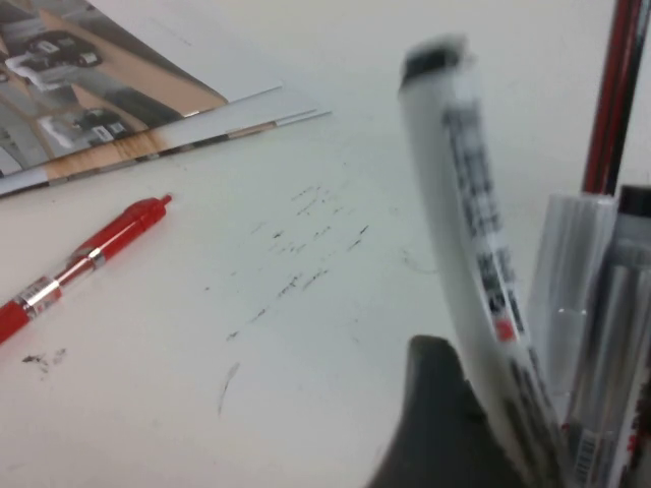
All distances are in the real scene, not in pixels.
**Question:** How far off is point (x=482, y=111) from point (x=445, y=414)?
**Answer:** 0.402m

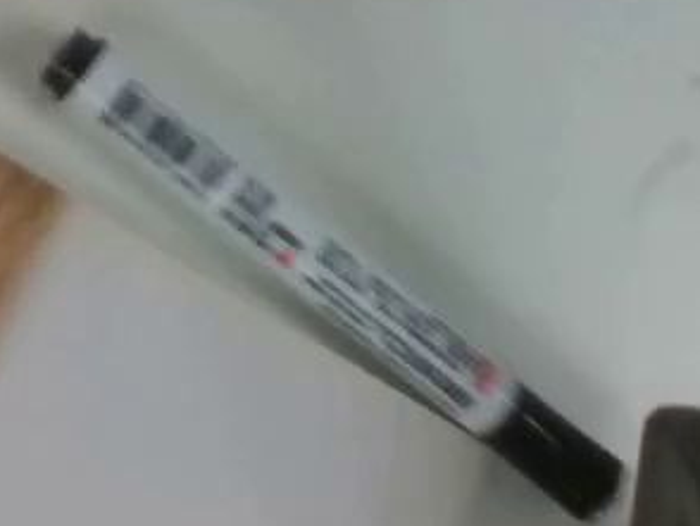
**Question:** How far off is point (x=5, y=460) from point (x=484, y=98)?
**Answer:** 0.122m

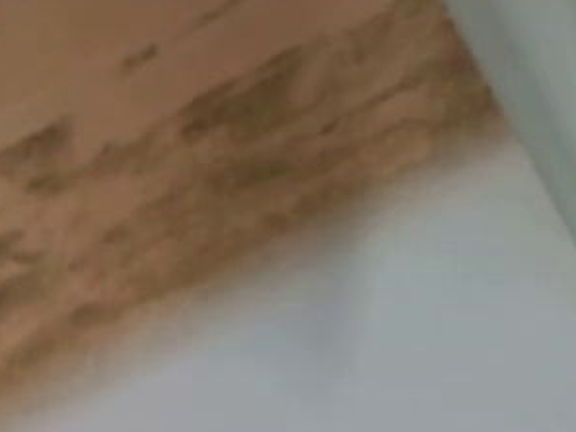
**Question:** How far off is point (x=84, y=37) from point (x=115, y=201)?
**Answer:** 0.018m

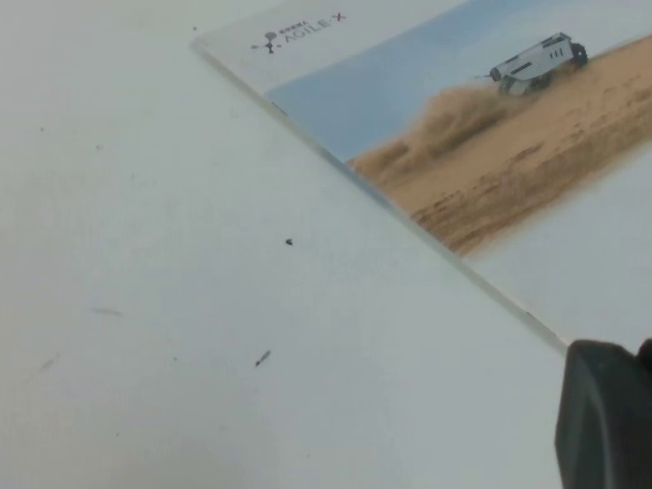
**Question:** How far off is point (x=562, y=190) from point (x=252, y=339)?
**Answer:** 0.132m

